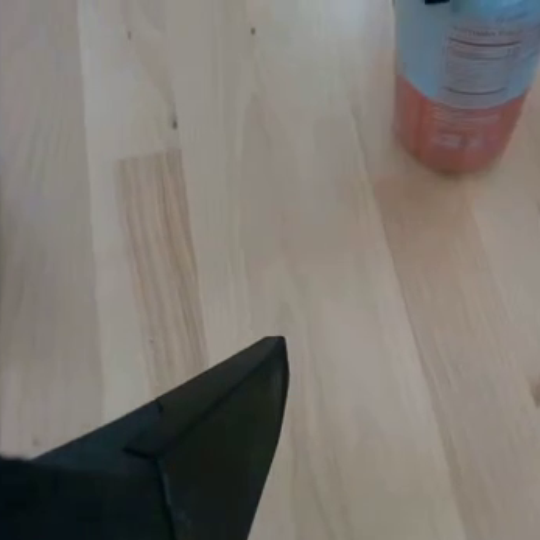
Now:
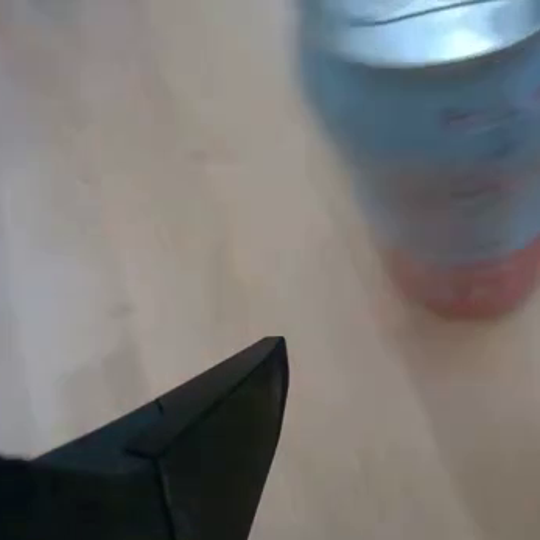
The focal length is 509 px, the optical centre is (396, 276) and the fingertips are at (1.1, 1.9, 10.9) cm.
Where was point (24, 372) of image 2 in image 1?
[83, 151]
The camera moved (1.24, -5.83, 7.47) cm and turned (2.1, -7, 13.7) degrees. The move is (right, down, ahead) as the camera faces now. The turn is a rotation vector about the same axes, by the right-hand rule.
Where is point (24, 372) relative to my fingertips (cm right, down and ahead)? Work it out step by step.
Same point in image 1: (83, 151)
Lens distortion: small
Without the rotation = (83, 151) rotated by (-2.1, 7, -13.7) degrees = (147, 243)
Shift in y = 243 - 372 = -129 px
Pixels from centre = 243 - 276 = -33 px
Depth = (focal length * move down - pixels from centre * move ahead) / shift = (509 * (-5.83) - (-33) * 7.47) / (-129) = (-2967.47 - (-246.51)) / (-129) = -2720.96 / (-129) = 21.1 cm
Right of the camera ≈ -15.7 cm
Down from the camera ≈ 4.0 cm
Offset = (right, down, depth) - fingertips = (-15.7, 4.0, 21.1) - (1.1, 1.9, 10.9) = (-16.8, 2.1, 10.2) cm
Would the fingertips close on that exact spot? no
